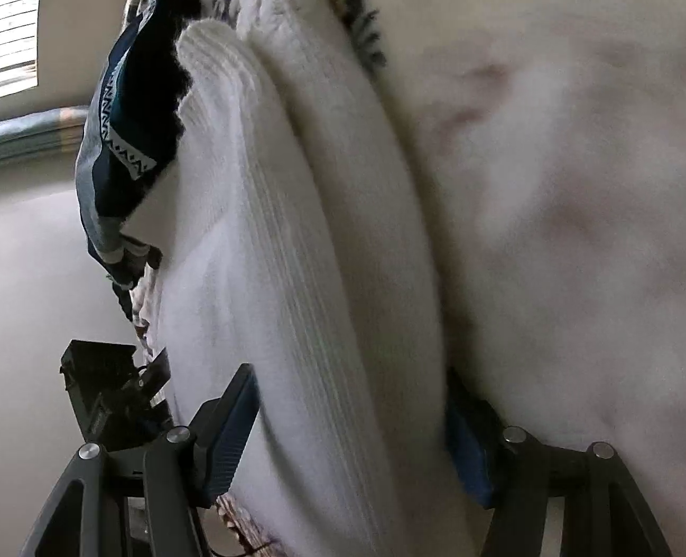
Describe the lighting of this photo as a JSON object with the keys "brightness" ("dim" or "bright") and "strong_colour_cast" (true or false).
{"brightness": "dim", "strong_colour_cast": false}
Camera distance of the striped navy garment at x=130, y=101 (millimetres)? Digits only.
175
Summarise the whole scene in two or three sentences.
A gripper with two dark fingers is positioned around a pale, ribbed knit garment lying on a light, blotchy soft surface. A dark patterned cloth lies beyond it, and a black device is visible at the left. The view is tilted sideways, with a plain wall and part of a bright window on the left side.
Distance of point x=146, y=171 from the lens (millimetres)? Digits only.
215
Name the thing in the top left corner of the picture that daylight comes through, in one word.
Window
